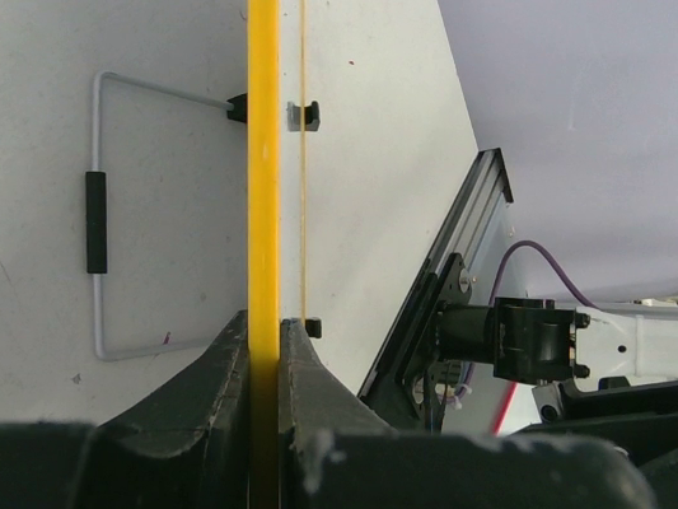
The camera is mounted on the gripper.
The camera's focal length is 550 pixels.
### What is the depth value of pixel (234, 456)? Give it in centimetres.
approx. 8.4 cm

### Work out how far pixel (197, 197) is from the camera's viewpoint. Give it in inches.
approx. 13.2 in

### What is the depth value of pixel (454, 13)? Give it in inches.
approx. 27.2 in

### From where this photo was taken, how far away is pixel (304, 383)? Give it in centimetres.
approx. 9.5 cm

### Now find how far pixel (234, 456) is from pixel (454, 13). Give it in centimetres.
approx. 70.5 cm

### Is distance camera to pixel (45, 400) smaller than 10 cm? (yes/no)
no

